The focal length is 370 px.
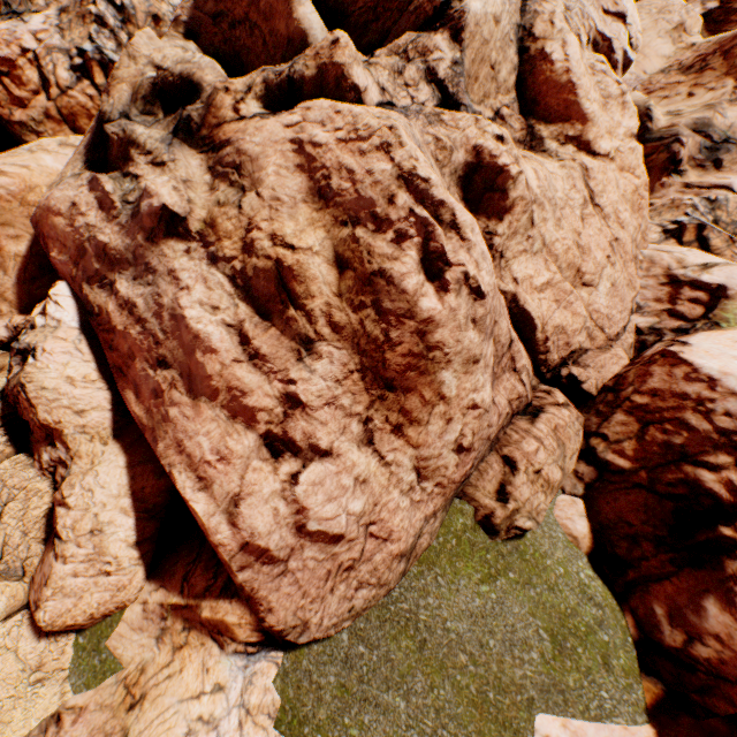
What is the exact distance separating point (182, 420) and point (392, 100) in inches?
248

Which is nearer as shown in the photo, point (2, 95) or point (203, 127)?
point (203, 127)

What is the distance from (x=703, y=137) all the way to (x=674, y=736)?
15.5 meters

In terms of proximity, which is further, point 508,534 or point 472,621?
point 508,534

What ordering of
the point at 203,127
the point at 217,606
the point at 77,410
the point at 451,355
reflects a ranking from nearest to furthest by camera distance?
1. the point at 451,355
2. the point at 217,606
3. the point at 77,410
4. the point at 203,127

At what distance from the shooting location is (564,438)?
6.82m

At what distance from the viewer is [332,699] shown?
526 cm

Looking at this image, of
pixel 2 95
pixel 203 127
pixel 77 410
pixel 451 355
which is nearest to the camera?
pixel 451 355

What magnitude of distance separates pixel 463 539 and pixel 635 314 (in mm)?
6805

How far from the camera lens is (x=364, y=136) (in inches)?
200

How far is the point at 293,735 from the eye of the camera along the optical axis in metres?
5.16

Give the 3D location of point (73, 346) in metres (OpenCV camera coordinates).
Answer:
(-4.88, -0.37, 6.09)

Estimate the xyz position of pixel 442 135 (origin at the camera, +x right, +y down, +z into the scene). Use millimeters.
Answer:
(1267, -3977, 6285)

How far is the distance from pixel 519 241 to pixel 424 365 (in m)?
3.65

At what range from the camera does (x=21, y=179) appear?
22.2 feet

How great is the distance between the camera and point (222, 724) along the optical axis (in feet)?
16.3

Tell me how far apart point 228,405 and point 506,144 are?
20.9 ft

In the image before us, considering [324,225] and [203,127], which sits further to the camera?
[203,127]

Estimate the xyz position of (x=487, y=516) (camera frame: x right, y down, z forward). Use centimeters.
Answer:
(194, 241, 600)

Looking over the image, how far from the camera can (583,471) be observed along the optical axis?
268 inches

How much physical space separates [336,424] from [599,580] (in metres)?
5.08

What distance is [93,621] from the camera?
566 cm

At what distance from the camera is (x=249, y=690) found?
17.3 feet
